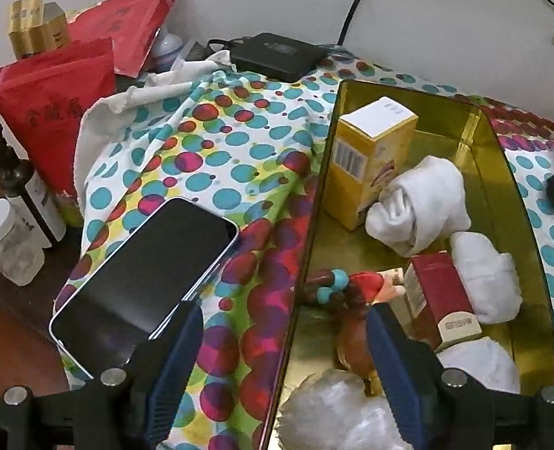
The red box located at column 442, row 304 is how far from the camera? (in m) 0.191 metres
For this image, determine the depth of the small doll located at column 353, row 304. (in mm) 186 millimetres
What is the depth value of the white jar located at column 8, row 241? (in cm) 35.9 centimetres
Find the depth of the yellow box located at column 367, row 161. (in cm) 21.5 centimetres
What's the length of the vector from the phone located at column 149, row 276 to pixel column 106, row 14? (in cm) 48.4 centimetres
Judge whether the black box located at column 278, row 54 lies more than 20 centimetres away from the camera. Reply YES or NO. YES
